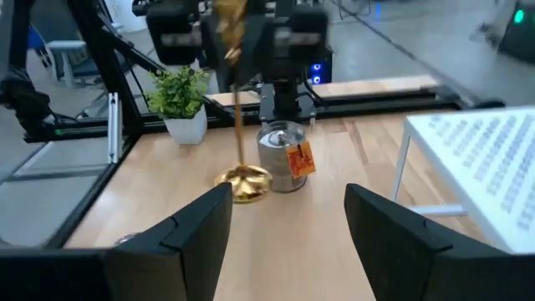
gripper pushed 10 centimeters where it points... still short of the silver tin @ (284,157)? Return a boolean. true
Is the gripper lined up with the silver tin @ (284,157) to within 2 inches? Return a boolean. false
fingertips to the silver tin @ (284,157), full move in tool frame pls right: 1.4 centimeters; down: 9.4 centimeters; forward: 27.0 centimeters
